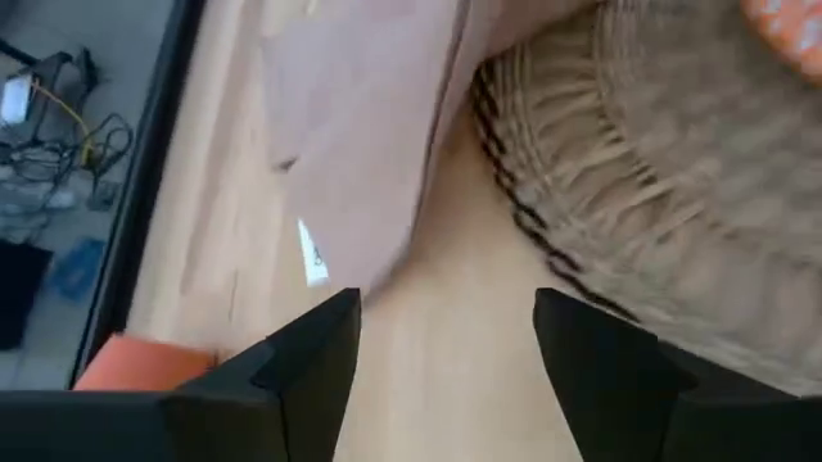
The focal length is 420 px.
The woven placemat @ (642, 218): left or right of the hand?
Right.

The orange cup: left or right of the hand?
Left.

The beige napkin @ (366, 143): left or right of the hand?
Left.

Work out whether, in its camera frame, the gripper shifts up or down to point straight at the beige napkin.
Up.

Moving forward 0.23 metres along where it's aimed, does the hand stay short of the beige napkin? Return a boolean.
False

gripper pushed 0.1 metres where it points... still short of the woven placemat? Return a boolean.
False

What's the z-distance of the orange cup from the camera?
Roughly 0.223 metres.

